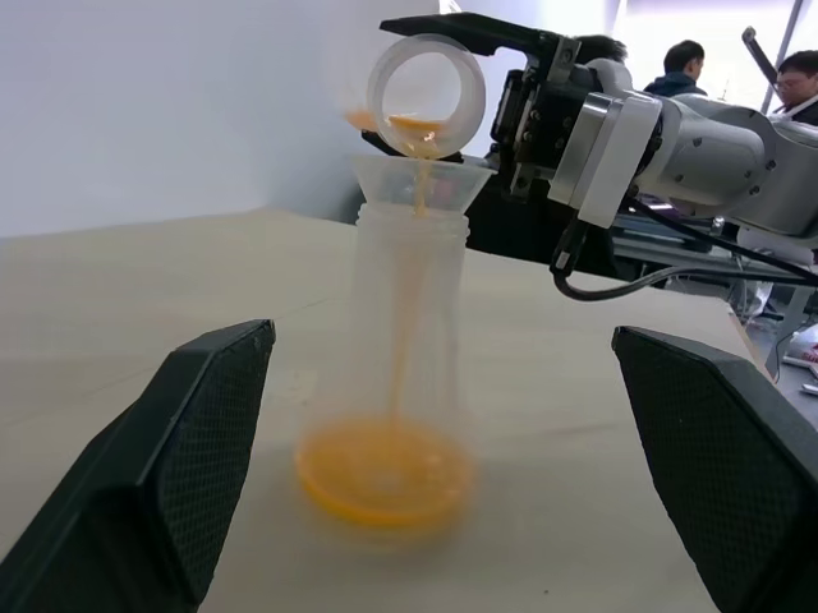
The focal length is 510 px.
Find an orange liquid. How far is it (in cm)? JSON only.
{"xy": [364, 485], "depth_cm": 24.1}
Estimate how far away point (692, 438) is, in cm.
7.4
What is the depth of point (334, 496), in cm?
23.3
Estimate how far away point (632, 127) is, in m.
0.208
